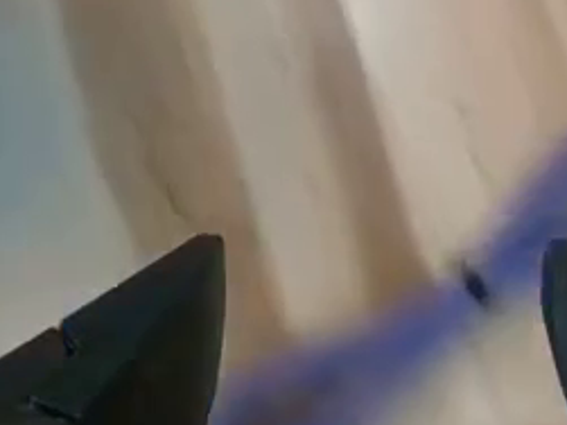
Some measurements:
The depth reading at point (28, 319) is 9 inches.
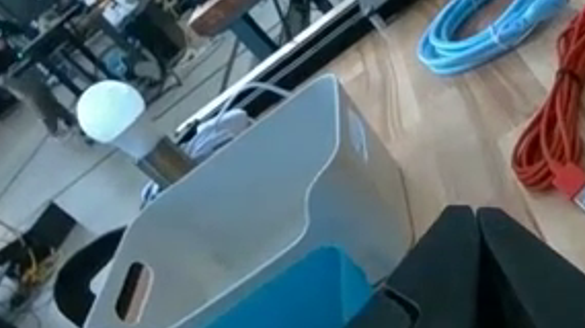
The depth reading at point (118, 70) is 220 inches.
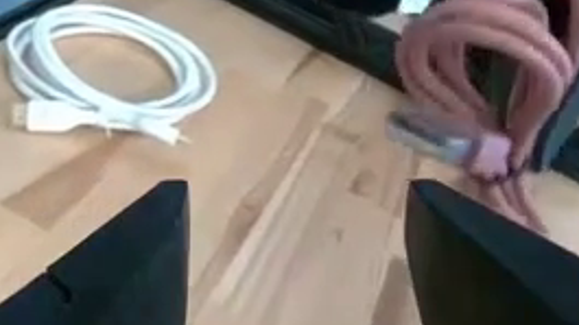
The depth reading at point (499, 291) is 3 inches.
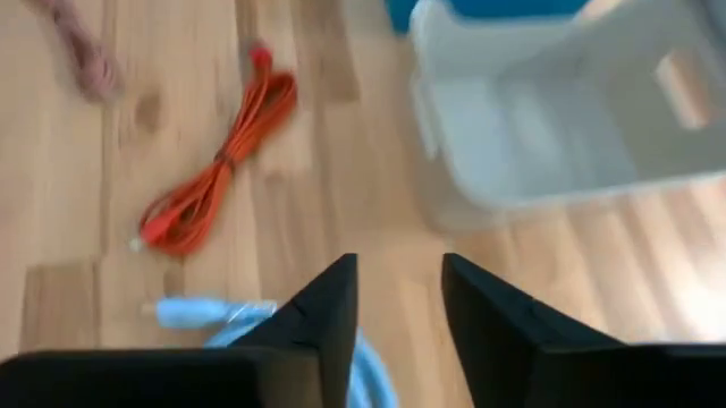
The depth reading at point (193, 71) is 11 inches.
